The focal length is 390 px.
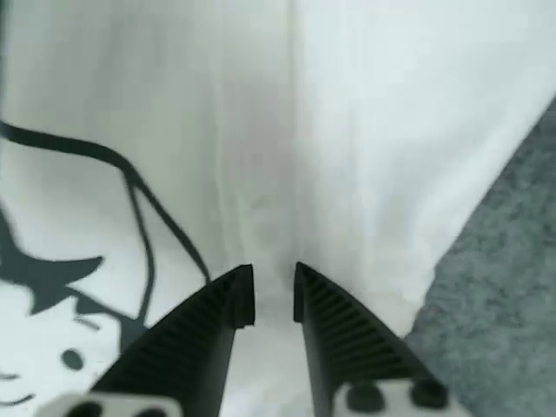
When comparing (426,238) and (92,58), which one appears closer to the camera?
(92,58)

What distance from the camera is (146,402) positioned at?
0.275ft

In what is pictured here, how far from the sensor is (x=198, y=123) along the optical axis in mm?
133

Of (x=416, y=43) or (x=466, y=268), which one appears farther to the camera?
(x=466, y=268)

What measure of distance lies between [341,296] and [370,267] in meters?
0.02

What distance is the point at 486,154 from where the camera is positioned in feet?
0.44

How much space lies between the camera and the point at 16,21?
0.387 ft

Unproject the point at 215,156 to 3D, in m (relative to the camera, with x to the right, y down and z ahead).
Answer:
(-0.021, -0.018, 0.137)

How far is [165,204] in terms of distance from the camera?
14.3 cm

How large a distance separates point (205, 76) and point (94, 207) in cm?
6.2

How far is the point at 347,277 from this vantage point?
0.499ft

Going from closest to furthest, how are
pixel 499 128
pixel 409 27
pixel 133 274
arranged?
pixel 409 27 → pixel 499 128 → pixel 133 274

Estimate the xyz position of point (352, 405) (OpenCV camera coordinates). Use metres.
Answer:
(0.016, 0.042, 0.085)

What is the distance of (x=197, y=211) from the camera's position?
5.68 inches

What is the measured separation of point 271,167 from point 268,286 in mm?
48

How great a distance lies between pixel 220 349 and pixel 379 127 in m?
0.09

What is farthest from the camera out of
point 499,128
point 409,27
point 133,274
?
point 133,274

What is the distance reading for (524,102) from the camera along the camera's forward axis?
0.12 meters

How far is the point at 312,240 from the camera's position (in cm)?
14.7

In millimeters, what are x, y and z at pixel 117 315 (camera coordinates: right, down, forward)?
(-65, 43, 161)

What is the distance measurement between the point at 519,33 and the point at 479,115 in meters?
0.03

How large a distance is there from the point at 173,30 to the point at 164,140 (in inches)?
1.36

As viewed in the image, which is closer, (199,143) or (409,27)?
(409,27)
